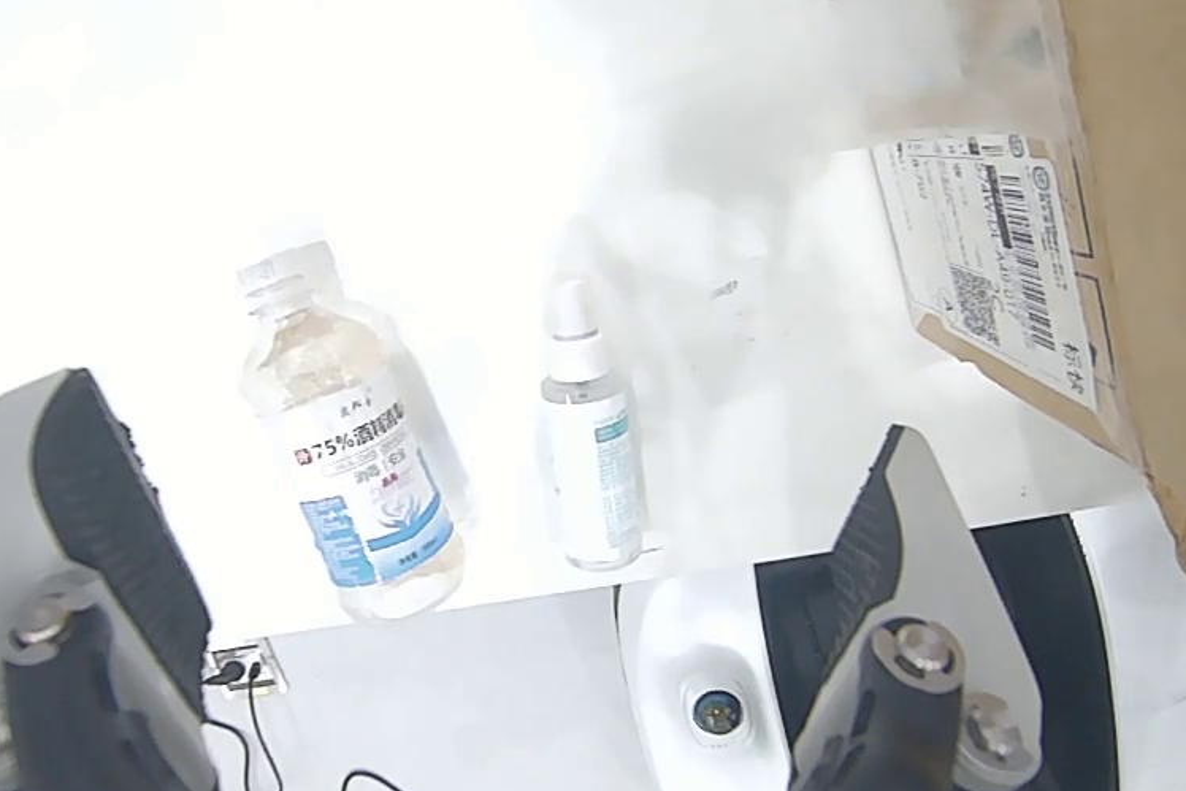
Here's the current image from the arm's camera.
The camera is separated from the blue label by 0.336m.
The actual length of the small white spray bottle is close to 0.138m.
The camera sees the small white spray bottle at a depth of 0.348m.
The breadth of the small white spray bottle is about 0.039m.
